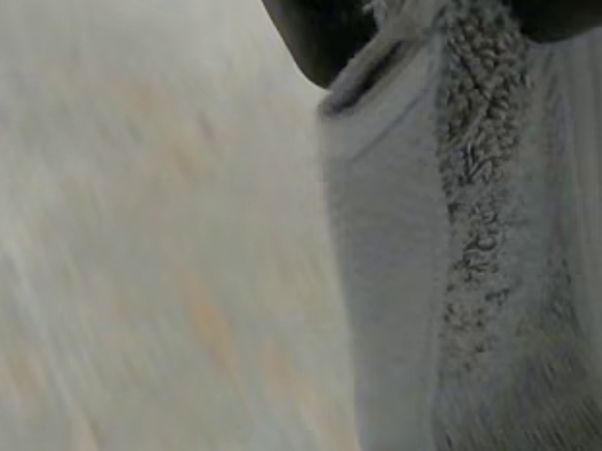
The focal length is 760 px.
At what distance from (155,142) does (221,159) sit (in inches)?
2.37

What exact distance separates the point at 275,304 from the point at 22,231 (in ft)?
0.727

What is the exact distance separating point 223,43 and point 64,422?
33.6 centimetres

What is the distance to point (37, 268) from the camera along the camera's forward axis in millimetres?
634

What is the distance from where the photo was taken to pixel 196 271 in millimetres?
616

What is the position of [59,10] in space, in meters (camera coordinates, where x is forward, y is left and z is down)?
(0.702, 0.223, -0.199)

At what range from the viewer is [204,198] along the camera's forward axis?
0.632 meters

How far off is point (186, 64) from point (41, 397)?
0.970 feet

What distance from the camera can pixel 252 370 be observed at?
590mm

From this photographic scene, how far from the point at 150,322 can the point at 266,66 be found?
23.5cm

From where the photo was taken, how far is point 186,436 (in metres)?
0.584

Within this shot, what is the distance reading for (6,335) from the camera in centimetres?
62.2

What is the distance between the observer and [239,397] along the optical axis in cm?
58.6

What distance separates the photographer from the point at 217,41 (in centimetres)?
67.3

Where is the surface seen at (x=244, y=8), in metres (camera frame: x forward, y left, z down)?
(0.679, 0.051, -0.197)

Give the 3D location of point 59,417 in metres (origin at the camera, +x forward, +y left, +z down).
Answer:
(0.600, 0.181, 0.143)

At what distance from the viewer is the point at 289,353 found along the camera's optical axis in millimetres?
590

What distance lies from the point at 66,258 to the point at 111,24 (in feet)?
0.715
